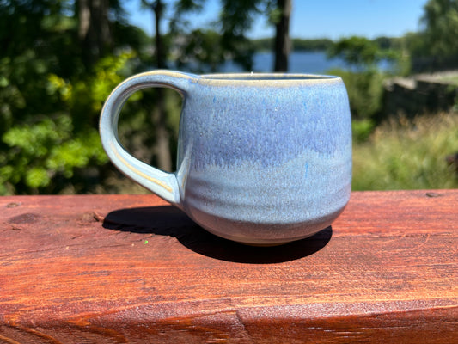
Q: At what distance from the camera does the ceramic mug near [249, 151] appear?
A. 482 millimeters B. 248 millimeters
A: B.
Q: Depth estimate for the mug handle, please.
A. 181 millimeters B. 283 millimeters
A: B.
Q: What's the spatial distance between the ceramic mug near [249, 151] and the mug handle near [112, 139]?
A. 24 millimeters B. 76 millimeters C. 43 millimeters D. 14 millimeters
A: B.
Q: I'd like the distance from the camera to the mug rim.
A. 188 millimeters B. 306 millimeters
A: B.
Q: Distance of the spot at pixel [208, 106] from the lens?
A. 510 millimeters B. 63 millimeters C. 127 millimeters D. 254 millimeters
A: D.
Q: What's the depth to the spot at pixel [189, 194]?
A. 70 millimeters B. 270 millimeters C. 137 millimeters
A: B.
